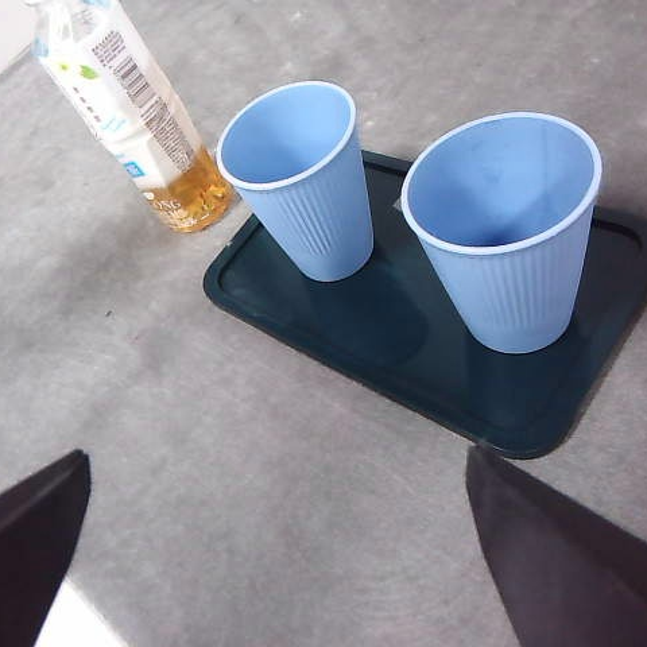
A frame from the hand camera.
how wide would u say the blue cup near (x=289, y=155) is ~7.3cm.
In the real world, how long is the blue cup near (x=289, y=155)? ~11.6cm.
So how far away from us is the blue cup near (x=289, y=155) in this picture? ~38.6cm.
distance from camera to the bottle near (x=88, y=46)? ~35.1cm.
